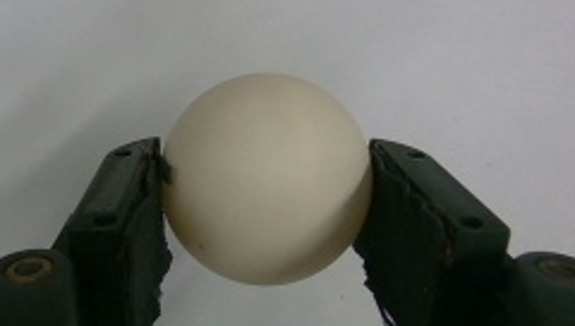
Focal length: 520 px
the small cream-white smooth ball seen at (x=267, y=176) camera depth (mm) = 78
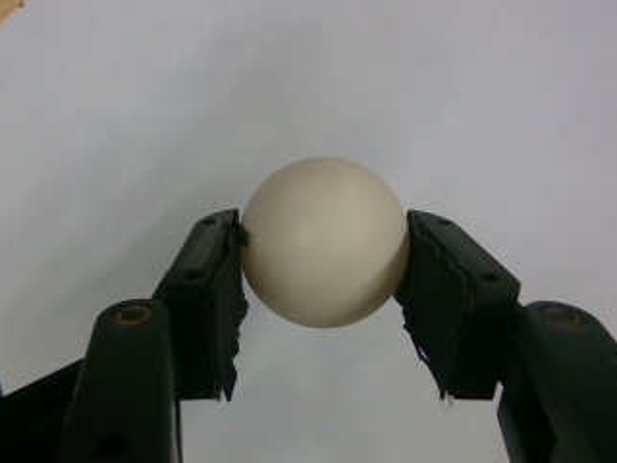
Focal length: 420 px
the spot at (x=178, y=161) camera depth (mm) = 205
